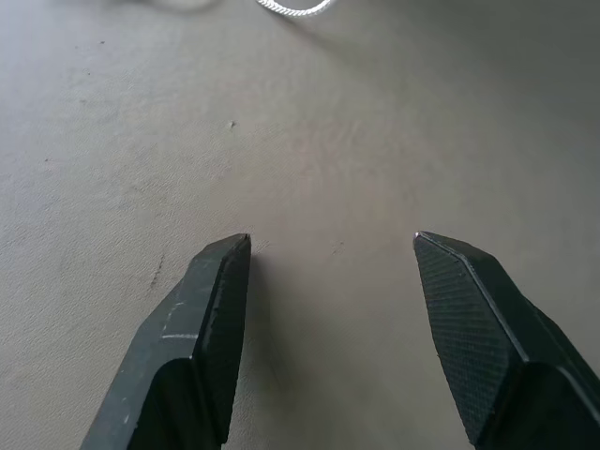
Q: Please tell me the depth of the surface at 123,371 as seen from the camera. No need to be exact.
A: It's roughly 0.06 meters from the lens.
Q: Depth comparison between the surface at 348,325 and the surface at 331,128: which is farther?
A: The surface at 331,128, it's more distant.
Q: I'm wondering how far the surface at 348,325 is from the surface at 484,167. No need to be exact.
A: About 0.08 meters apart.
Q: Tell me the distance from the camera to the surface at 484,167. No need to be exact.
A: I'd say 0.13 meters.
